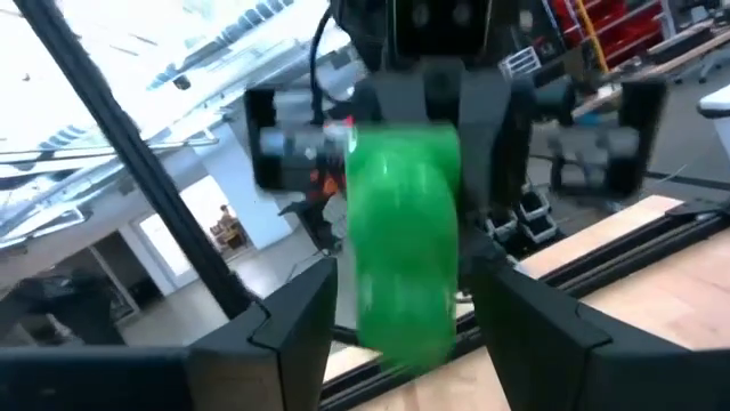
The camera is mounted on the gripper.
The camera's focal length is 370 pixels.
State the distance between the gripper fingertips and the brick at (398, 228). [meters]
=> 0.023 m away.
